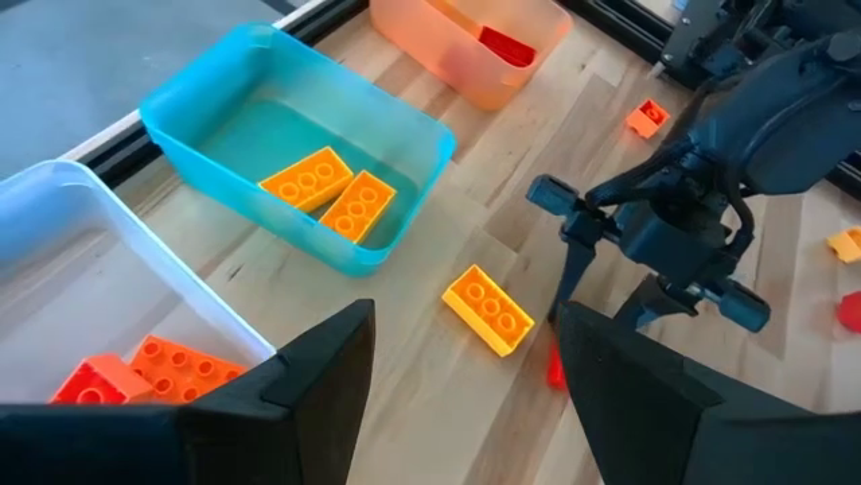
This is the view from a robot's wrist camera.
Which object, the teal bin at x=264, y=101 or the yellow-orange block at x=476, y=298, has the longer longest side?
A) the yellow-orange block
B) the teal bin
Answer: B) the teal bin
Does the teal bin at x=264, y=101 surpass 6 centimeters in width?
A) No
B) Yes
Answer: B) Yes
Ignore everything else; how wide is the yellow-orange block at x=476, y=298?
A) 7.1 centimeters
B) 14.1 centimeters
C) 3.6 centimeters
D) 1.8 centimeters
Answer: C) 3.6 centimeters
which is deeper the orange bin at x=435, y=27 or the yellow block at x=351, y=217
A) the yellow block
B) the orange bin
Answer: B) the orange bin
